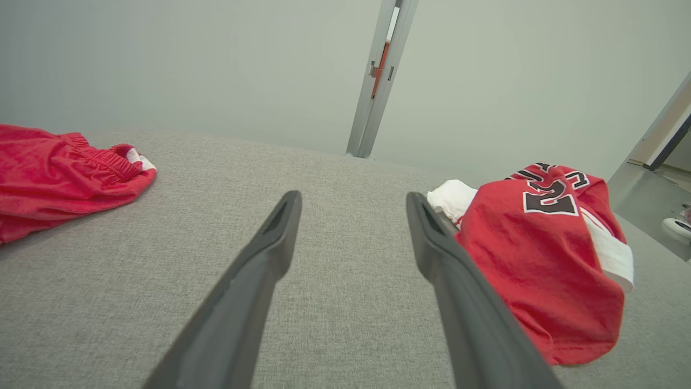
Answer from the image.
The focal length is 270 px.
From the camera, how far is pixel (154, 134)? Use a full sentence.
=> Looking through the camera, pixel (154, 134) is about 40.0cm away.
Which of pixel (448, 298) and pixel (376, 139) is the camera farther from? Use a full sentence.
=> In this photo, of pixel (448, 298) and pixel (376, 139), the more distant one is pixel (376, 139).
Distance of pixel (154, 134) relative to pixel (74, 31)? Use a full sentence.
=> Between pixel (74, 31) and pixel (154, 134), the distance is 44.4cm.
Estimate, in the real 3D scene, the distance from pixel (422, 359) to pixel (376, 139). Use a full sentence.
=> The vector from pixel (422, 359) to pixel (376, 139) has a length of 65.3cm.
Quick one: depth of pixel (422, 359)? Use a full sentence.
=> As far as I can tell, pixel (422, 359) is 19.4cm from the camera.
When you look at this picture and think about how far things are from the camera, which would you say is nearer, pixel (74, 31) or pixel (361, 165)? Use a full sentence.
=> Of pixel (74, 31) and pixel (361, 165), the one in front from the camera's view is pixel (361, 165).
Is the gap between the camera and pixel (434, 230) smaller than 4cm?
=> No
